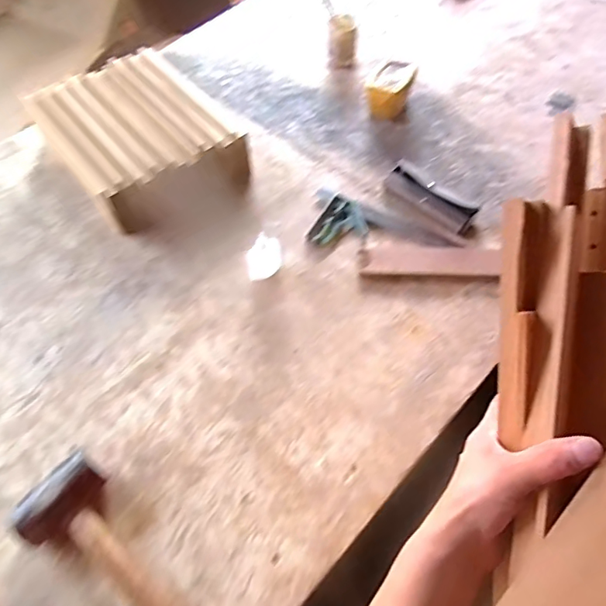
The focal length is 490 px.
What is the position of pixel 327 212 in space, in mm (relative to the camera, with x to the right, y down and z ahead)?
(40, -150, 814)

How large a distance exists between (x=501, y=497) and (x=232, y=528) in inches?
13.99

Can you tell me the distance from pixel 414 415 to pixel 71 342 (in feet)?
1.647

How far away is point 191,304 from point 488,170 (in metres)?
0.574

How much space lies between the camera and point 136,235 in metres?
0.820

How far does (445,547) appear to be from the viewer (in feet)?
1.135

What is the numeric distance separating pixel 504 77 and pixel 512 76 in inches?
0.68

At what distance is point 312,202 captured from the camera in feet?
2.760

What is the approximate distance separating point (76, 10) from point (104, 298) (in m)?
1.756

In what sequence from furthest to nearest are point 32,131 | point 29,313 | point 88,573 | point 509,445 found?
point 32,131 > point 29,313 > point 88,573 > point 509,445

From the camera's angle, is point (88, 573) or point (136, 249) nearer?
point (88, 573)

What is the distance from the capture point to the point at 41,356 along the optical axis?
711mm

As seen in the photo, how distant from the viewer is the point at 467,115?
961mm

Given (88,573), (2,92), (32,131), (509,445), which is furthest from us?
(2,92)

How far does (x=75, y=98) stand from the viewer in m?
0.864

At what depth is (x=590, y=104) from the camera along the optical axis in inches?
39.67

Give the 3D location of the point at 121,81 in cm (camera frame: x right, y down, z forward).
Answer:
(-32.7, -39.8, 88.2)

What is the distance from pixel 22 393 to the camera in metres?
0.682

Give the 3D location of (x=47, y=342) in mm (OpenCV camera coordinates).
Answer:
(-376, 59, 723)

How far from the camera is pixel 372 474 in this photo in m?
0.612

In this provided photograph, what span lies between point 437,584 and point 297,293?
0.472 m

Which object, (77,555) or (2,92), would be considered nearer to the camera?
(77,555)

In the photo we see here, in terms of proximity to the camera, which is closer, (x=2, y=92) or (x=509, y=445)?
(x=509, y=445)
